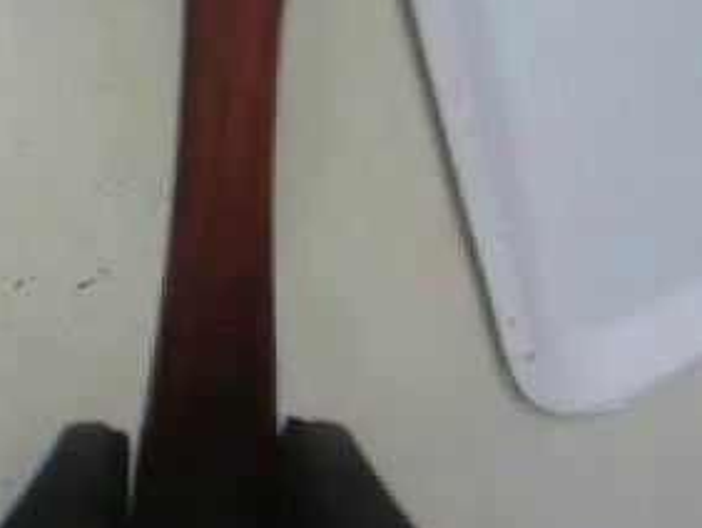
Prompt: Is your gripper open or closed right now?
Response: Its fingers are apart, with a long object between them, so it isn't fully closed.

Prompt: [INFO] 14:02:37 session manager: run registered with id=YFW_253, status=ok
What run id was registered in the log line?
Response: The registered run id is YFW_253.

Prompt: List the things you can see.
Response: I can see a long reddish-brown object, a white tray-like object, a pale surface with dark marks and two dark gripper fingers.

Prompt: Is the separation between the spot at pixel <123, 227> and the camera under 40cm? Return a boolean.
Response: true

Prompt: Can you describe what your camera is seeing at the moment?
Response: A long reddish-brown strip runs from the top of the view down between two dark gripper fingers, over a pale, marked surface with the rounded corner of a white tray-like object to the right.

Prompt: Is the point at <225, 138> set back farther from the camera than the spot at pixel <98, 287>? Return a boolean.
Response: false

